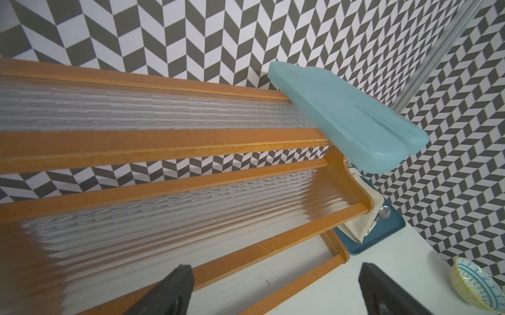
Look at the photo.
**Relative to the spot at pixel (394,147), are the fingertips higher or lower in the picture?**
In the picture, the fingertips appear lower than the spot at pixel (394,147).

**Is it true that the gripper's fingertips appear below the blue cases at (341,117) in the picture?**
Yes.

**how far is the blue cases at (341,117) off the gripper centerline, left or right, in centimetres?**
About 8.1 cm right.

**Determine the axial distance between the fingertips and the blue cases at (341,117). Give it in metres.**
0.128 m or so.

